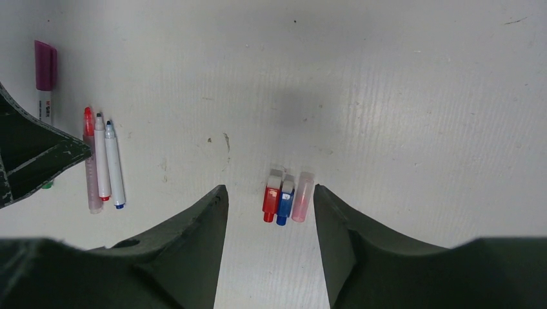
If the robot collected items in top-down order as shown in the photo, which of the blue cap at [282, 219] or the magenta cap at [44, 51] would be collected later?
the blue cap

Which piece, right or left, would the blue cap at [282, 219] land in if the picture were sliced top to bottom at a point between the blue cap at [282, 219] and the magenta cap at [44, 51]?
right

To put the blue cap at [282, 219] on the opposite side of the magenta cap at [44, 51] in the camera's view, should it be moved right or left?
left

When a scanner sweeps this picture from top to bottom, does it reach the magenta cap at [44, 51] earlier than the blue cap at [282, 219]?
yes

